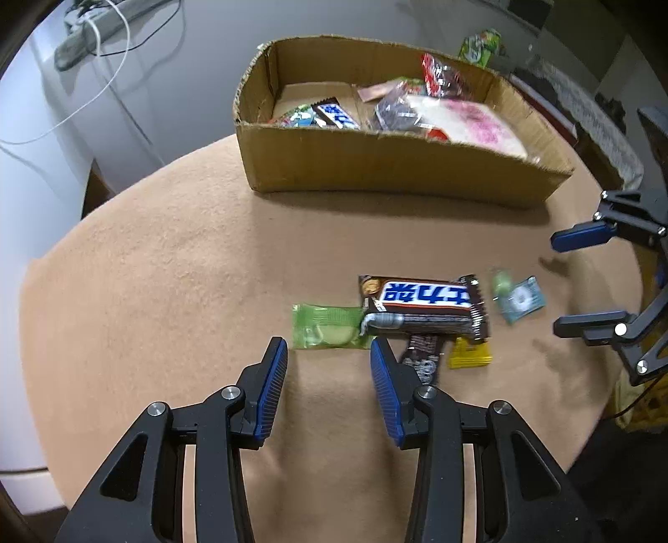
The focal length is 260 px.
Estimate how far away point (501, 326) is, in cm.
14.3
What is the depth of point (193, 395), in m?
0.120
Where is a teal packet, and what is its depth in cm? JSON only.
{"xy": [521, 299], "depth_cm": 14.7}
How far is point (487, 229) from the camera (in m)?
0.170
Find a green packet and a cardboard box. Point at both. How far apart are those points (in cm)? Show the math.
Green packet: pixel (326, 331), depth ≈ 13.6 cm
Cardboard box: pixel (397, 163), depth ≈ 13.4 cm
Difference across the image ≈ 10.3 cm
Depth difference = 13.6 - 13.4 = 0.2 cm
Total distance = √(difference across the image² + depth difference²) = √(10.3² + 0.2²) = 10.3 cm
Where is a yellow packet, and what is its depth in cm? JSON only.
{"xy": [469, 355], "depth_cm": 13.1}
